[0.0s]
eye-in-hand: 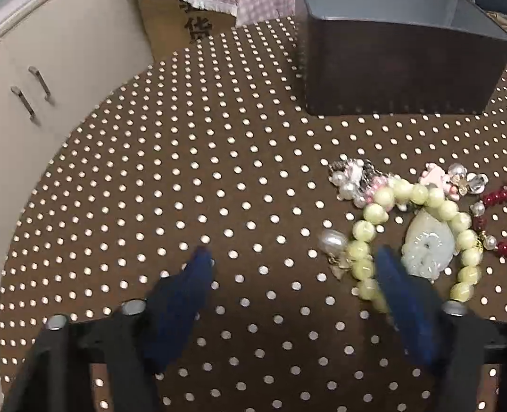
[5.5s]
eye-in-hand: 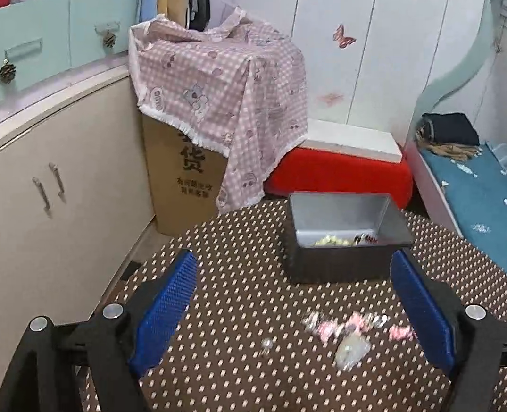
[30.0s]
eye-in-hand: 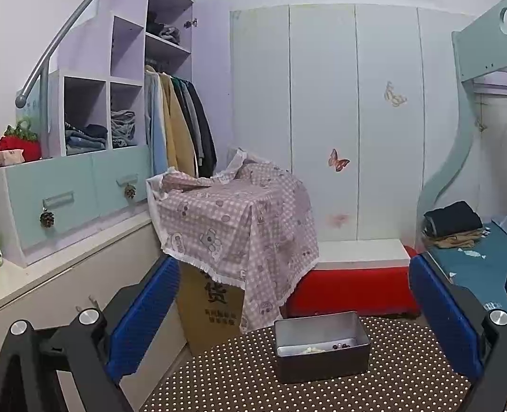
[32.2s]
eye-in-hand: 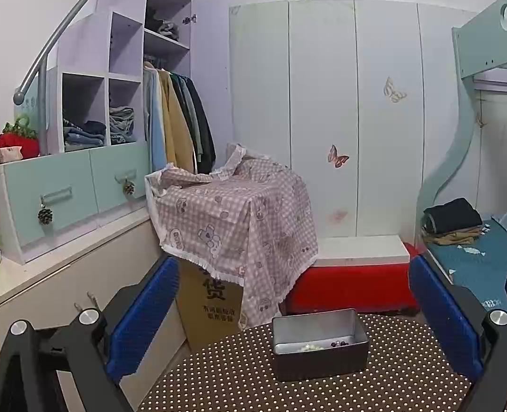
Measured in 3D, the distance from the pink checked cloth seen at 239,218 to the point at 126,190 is 19.8 inches.
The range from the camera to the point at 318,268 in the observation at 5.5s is 12.5 inches.
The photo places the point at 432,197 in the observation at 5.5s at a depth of 44.2 inches.
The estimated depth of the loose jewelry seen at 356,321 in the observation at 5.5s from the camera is 11.3 inches.
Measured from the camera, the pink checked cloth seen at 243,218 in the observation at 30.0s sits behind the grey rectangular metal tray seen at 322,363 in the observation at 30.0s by 26.0 inches.
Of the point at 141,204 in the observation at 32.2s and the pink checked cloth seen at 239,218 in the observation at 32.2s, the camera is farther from the point at 141,204 in the observation at 32.2s.
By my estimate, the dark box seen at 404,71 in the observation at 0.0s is 5.6 inches from the camera.
